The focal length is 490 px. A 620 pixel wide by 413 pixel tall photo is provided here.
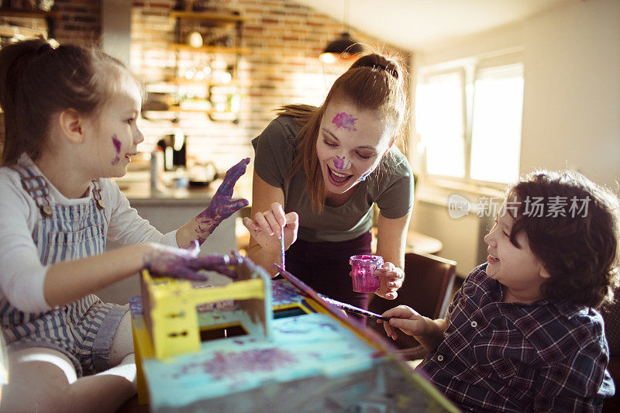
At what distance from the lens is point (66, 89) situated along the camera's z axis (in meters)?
1.11

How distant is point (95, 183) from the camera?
1280 millimetres

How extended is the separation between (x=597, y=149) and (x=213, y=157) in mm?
4065

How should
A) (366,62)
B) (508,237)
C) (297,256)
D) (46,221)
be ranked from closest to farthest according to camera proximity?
(46,221), (508,237), (366,62), (297,256)

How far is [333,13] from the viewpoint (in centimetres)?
590

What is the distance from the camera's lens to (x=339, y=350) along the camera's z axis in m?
0.81

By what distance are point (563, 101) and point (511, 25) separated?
1017 mm

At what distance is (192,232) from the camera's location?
132 cm

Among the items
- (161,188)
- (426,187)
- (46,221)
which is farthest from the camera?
(426,187)

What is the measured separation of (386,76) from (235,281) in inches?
32.7

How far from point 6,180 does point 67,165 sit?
0.13 metres

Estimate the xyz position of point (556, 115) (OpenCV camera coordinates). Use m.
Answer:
(1.90, -0.70, 3.80)

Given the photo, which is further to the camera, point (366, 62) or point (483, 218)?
point (483, 218)

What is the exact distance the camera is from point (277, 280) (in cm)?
123

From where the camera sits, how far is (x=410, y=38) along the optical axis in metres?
5.60

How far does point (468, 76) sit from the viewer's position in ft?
17.1

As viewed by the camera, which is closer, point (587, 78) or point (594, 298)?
point (594, 298)

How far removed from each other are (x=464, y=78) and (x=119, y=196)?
464 cm

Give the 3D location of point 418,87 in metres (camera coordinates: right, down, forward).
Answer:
(1.34, -1.46, 6.09)

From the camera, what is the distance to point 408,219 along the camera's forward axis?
182 cm

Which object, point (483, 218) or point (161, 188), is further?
point (483, 218)

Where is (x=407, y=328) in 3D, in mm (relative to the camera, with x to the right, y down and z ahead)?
(260, 328, 1323)

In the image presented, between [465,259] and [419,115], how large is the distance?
83.0 inches
